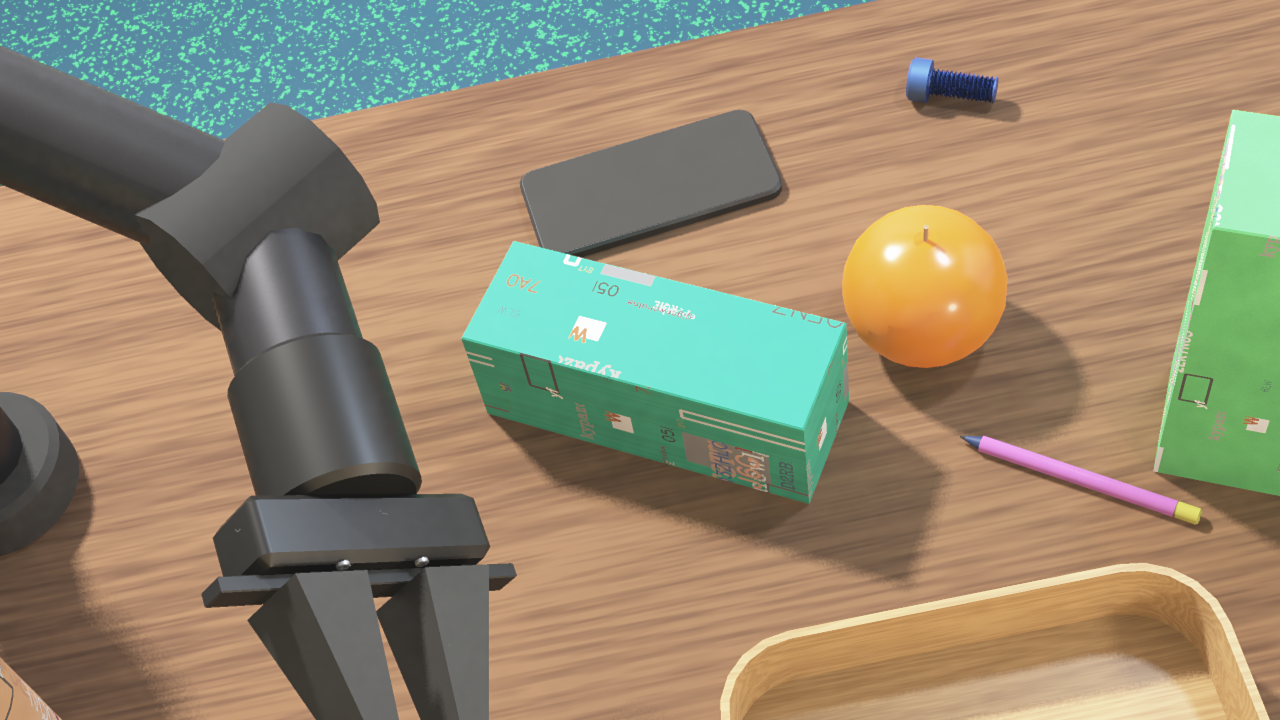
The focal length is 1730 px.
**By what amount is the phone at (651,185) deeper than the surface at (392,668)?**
14.4 cm

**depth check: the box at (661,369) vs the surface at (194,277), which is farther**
the box at (661,369)

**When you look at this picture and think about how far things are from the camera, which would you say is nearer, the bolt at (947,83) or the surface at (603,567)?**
the surface at (603,567)

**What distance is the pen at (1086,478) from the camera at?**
84.4 cm

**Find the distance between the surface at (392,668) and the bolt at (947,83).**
45.3 cm

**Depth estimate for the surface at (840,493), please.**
86.5 cm

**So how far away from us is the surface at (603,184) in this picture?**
98.8 cm

